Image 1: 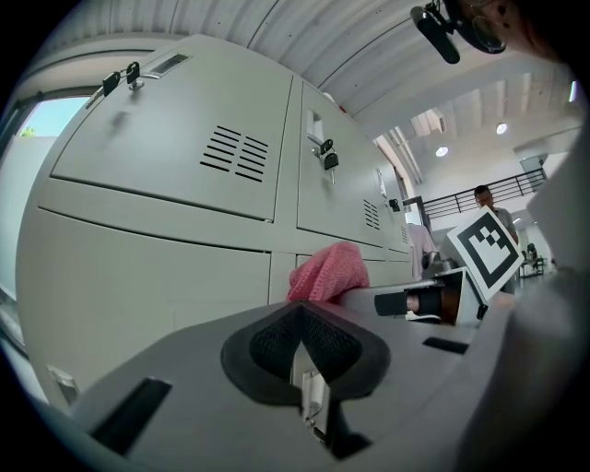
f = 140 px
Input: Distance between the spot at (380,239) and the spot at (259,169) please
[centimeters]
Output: 29.8 centimetres.
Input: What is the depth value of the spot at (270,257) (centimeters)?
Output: 13.7 centimetres.
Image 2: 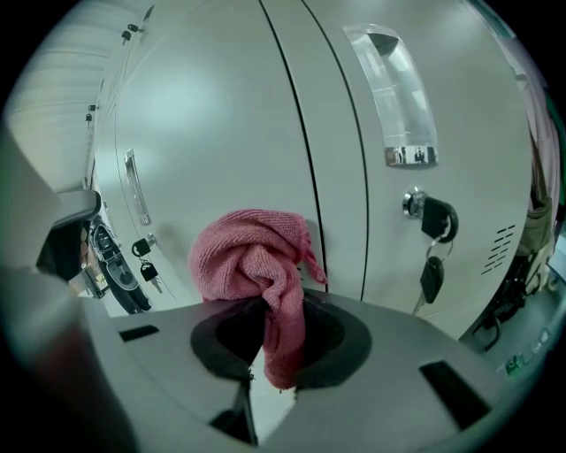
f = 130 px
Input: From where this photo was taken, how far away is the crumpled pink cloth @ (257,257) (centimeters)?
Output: 8.9 centimetres.
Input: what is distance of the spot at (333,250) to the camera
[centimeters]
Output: 11.4 centimetres.
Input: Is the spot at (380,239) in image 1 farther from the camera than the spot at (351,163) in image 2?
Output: Yes.
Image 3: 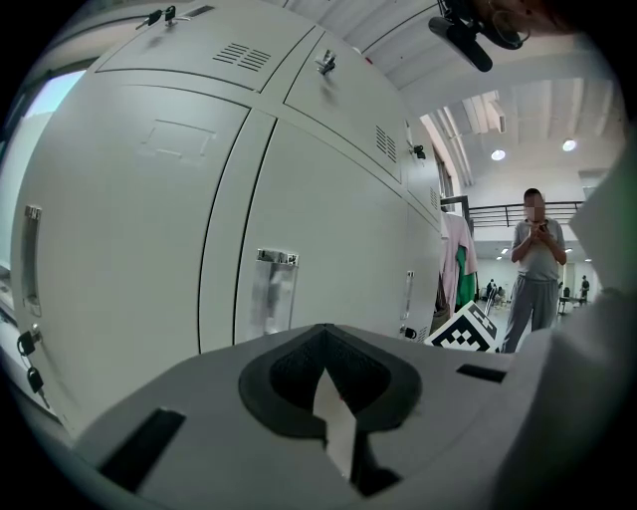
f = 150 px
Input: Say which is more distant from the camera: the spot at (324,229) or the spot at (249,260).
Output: The spot at (324,229).
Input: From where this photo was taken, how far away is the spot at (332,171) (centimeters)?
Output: 17.7 centimetres.
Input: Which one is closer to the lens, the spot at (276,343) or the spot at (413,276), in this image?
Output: The spot at (276,343).
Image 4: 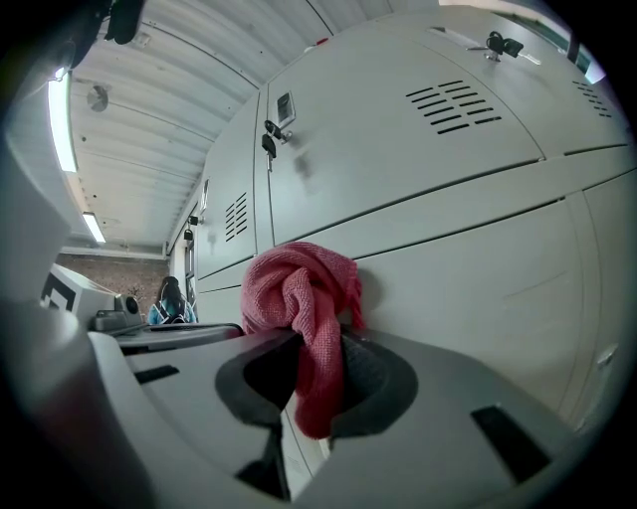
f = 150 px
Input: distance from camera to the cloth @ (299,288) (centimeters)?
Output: 9.4 centimetres.
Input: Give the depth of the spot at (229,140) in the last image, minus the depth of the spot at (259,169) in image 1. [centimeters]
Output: 13.5 centimetres.
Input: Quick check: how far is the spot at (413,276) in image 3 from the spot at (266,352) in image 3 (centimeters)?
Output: 34.3 centimetres.
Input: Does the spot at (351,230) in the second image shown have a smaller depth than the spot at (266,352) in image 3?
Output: No.
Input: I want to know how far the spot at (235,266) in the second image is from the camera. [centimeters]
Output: 8.8 centimetres.
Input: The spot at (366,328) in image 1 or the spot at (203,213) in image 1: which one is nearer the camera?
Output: The spot at (366,328) in image 1.
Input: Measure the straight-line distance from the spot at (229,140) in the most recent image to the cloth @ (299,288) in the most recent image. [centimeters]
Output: 40.4 centimetres.
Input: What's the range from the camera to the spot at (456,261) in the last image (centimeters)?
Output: 7.3 centimetres.
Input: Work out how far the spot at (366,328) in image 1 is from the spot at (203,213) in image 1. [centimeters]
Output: 14.5 centimetres.
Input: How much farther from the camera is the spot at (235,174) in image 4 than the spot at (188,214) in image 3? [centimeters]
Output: 13.3 centimetres.
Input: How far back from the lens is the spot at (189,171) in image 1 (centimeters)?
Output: 10.2 centimetres.
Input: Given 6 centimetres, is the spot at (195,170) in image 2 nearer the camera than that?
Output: No.
